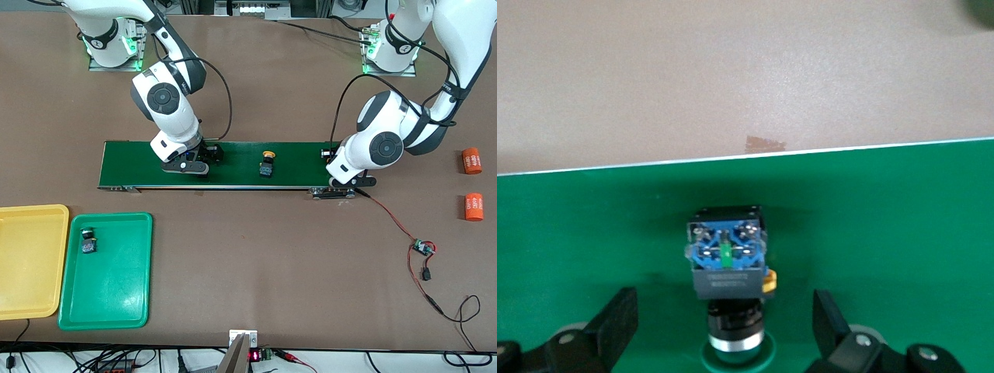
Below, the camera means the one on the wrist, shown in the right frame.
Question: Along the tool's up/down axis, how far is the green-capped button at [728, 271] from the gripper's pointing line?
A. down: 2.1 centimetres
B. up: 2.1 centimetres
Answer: B.

